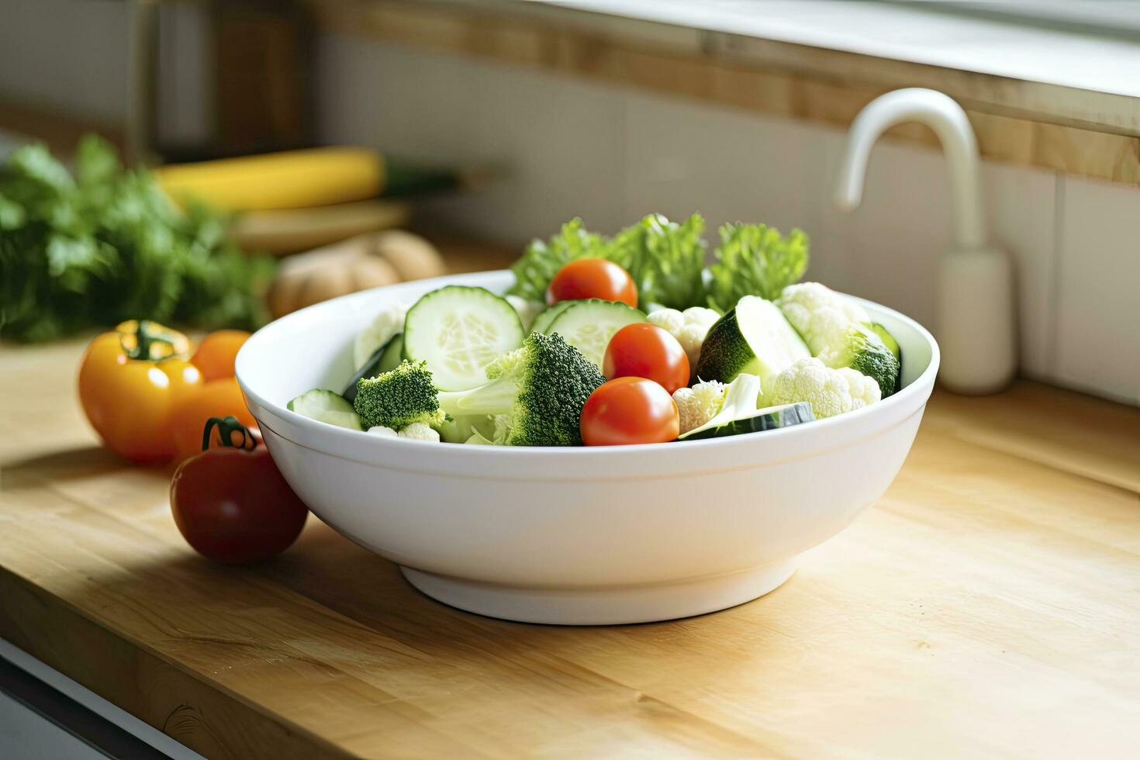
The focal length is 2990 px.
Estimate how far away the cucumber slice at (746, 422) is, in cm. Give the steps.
Endpoints: (680, 436), (813, 411)
Actual span ≈ 5.1 cm
Span in pixels = sqrt((813 - 680)^2 + (436 - 411)^2) = 135 px
Depth = focal length * actual span / span in pixels = 2990 * 5.1 / 135 = 113.0 cm
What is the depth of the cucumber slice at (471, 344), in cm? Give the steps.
Endpoints: (403, 337), (524, 337)
Actual span ≈ 5.0 cm
Span in pixels = 524 - 403 = 121 px
Depth = focal length * actual span / span in pixels = 2990 * 5.0 / 121 = 123.6 cm
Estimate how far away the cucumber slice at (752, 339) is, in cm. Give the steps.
Endpoints: (699, 354), (811, 354)
Actual span ≈ 4.5 cm
Span in pixels = 811 - 699 = 112 px
Depth = focal length * actual span / span in pixels = 2990 * 4.5 / 112 = 120.1 cm
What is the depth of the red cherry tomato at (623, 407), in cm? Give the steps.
Endpoints: (580, 414), (678, 414)
Actual span ≈ 3.7 cm
Span in pixels = 678 - 580 = 98 px
Depth = focal length * actual span / span in pixels = 2990 * 3.7 / 98 = 112.9 cm
